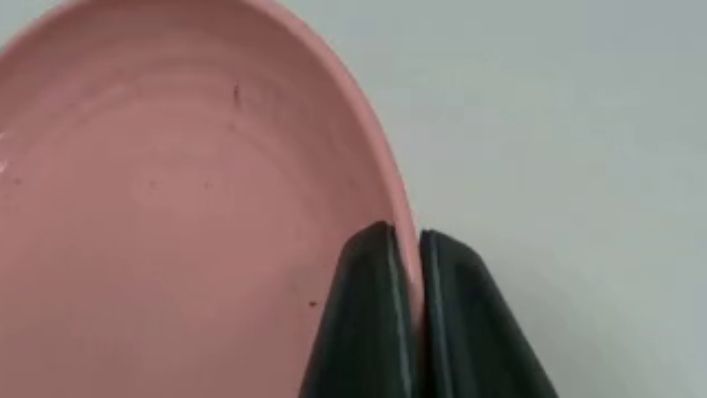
depth at the surface at (586, 164): 36.1 cm
straight-line distance the surface at (586, 164) to the surface at (562, 144): 1.6 cm
spatial distance the surface at (131, 153) to the surface at (275, 76): 4.7 cm
camera-nearest of the surface at (562, 144) and the surface at (621, 286): the surface at (621, 286)
the surface at (122, 197) to the surface at (621, 286) straight line: 22.4 cm
estimated depth of the surface at (591, 147): 36.3 cm
the surface at (131, 153) z-depth: 18.2 cm
range to the surface at (275, 76): 16.1 cm
